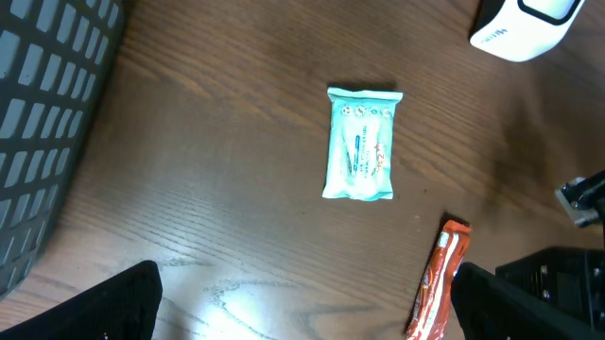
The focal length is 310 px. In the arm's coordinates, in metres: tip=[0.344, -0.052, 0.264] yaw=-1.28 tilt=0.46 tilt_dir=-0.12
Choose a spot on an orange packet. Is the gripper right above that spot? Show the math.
Orange packet: pixel (431, 306)
Spot straight below the gripper: (257, 189)
Gap right in the picture ~ 0.231 m
Gap up in the picture ~ -0.158 m
Picture right, in the arm's axes = (cos(yaw), sin(yaw)) = (cos(-1.28), sin(-1.28)) = (0.287, -0.958)
Picture up, in the arm's axes = (-sin(yaw), cos(yaw)) = (0.958, 0.287)
Move = gap right * picture right + gap up * picture up = 0.231 * (0.287, -0.958) + (-0.158) * (0.958, 0.287) = (-0.085, -0.267) m
Target = tip + move = (0.344, -0.052) + (-0.085, -0.267) = (0.259, -0.319) m
Length of the move = sqrt((-0.085)**2 + (-0.267)**2) = 0.280 m
Lined up (within 0.02 m)? 0.280 >= 0.02, so no
